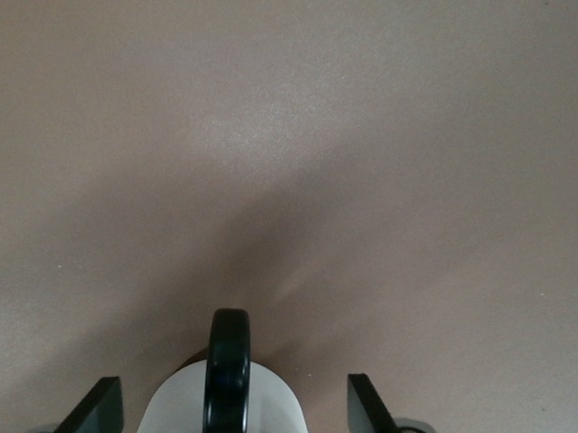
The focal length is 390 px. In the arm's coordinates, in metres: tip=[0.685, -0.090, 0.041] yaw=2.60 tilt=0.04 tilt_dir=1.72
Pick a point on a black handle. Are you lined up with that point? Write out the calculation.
Black handle: at (229, 369)
Spot straight below the gripper: (235, 381)
Gap right in the image ≈ -0.002 m
Gap up in the image ≈ 0.014 m
Image right, in the arm's axes = (cos(yaw), sin(yaw)) = (cos(2.60), sin(2.60)) = (-0.857, 0.516)
Image up, in the arm's axes = (-sin(yaw), cos(yaw)) = (-0.516, -0.857)
Move = gap right × image right + gap up × image up = -0.002 × (-0.857, 0.516) + 0.014 × (-0.516, -0.857) = (-0.006, -0.013) m
Target = tip + move = (0.685, -0.090) + (-0.006, -0.013) = (0.679, -0.103) m
Distance to move = √((-0.006)² + (-0.013)²) = 0.014 m
Lined up (within 0.02 m)? 0.014 < 0.02, so yes
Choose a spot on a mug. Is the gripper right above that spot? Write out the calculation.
Mug: at (179, 420)
Spot straight below the gripper: (235, 381)
Gap right in the image ≈ -0.024 m
Gap up in the image ≈ -0.013 m
Image right, in the arm's axes = (cos(yaw), sin(yaw)) = (cos(2.60), sin(2.60)) = (-0.857, 0.516)
Image up, in the arm's axes = (-sin(yaw), cos(yaw)) = (-0.516, -0.857)
Move = gap right × image right + gap up × image up = -0.024 × (-0.857, 0.516) + (-0.013) × (-0.516, -0.857) = (0.027, -0.001) m
Target = tip + move = (0.685, -0.090) + (0.027, -0.001) = (0.712, -0.091) m
Distance to move = √(0.027² + (-0.001)²) = 0.027 m
Lined up (within 0.02 m)? 0.027 ≥ 0.02, so no
